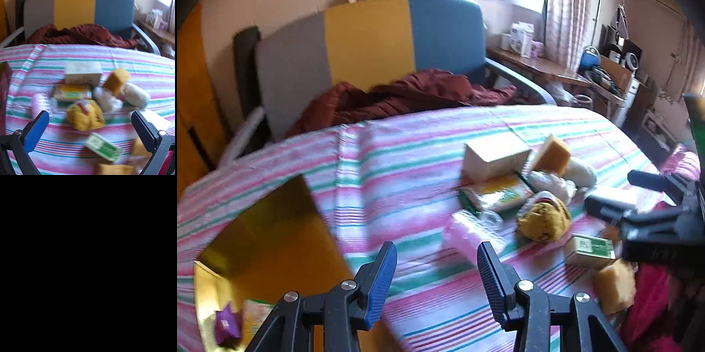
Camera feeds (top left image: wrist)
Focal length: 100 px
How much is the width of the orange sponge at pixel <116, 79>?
Approximately 0.040 metres.
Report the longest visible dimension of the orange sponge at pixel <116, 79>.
Approximately 0.065 metres.
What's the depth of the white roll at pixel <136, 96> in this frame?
Approximately 0.224 metres.
